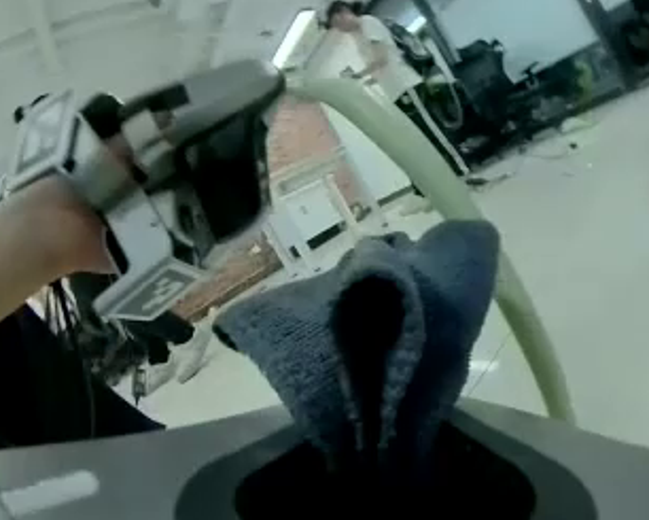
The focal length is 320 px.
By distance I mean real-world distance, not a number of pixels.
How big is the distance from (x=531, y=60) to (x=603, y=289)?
3435 millimetres

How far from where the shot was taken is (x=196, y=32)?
3053 millimetres

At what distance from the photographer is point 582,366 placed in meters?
0.308

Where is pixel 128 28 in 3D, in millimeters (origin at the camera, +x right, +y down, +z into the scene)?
(-1985, -2111, 2503)

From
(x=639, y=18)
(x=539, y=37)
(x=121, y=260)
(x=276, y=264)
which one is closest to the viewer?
(x=121, y=260)

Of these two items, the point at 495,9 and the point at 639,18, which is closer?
the point at 639,18

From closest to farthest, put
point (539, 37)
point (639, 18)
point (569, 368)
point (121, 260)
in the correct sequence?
point (121, 260)
point (569, 368)
point (639, 18)
point (539, 37)

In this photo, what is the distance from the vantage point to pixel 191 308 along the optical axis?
146.61 inches

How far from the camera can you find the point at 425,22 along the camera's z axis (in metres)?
3.194

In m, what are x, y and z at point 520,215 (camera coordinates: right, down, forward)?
(0.644, -0.144, 0.921)

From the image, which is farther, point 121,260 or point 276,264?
point 276,264

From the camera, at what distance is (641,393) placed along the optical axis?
22.0 cm

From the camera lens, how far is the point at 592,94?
2.179 m

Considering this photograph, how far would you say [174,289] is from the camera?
8.22 inches

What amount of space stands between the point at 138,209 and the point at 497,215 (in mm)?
1176

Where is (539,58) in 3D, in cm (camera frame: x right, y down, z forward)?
(212.1, -208.6, 242.1)

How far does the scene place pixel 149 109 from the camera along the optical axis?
0.583ft

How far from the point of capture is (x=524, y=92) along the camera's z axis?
201.3 cm

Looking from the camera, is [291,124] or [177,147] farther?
[291,124]

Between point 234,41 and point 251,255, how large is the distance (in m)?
2.720

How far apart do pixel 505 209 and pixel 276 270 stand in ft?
11.071

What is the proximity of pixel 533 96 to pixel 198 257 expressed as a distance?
277.9cm

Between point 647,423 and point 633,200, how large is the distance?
0.613 m
